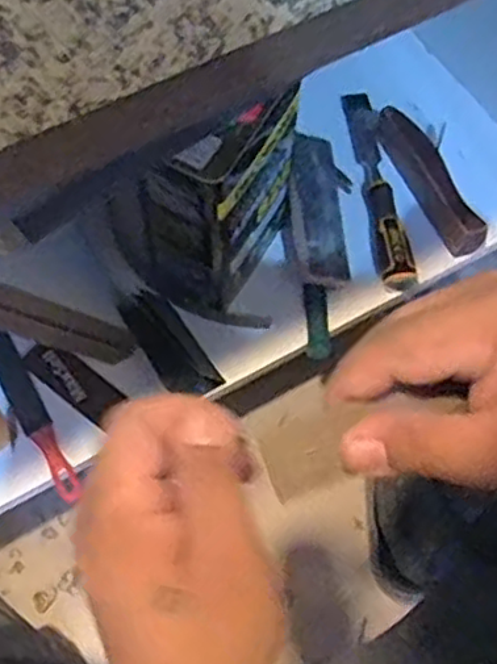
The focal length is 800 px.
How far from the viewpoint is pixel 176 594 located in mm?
258

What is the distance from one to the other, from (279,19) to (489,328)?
0.619 feet

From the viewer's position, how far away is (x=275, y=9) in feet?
1.188

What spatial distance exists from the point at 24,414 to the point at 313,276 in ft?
1.076

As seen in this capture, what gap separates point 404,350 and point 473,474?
49 millimetres

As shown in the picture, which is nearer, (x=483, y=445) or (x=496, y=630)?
(x=483, y=445)

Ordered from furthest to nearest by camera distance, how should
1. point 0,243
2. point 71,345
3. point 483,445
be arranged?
point 71,345 → point 0,243 → point 483,445

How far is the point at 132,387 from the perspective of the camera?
817 millimetres

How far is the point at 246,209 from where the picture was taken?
75.3cm

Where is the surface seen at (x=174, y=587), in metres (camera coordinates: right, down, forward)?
(-0.024, 0.083, 0.259)

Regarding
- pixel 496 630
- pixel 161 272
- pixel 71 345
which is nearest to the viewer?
pixel 496 630

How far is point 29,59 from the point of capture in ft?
1.025

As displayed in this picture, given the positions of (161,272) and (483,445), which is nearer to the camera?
(483,445)

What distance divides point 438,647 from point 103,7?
34.4 centimetres

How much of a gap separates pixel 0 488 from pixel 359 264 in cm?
44.7

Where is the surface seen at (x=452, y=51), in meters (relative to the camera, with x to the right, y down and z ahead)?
(0.262, -0.358, 1.009)

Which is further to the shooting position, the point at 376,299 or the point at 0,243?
the point at 376,299

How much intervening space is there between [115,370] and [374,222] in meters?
0.336

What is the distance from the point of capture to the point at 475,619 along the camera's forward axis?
1.368 ft

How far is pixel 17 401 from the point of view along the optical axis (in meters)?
0.808

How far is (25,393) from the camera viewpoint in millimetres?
811

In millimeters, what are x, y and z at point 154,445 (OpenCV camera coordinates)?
(-34, 41, 289)

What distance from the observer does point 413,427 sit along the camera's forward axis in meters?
0.283
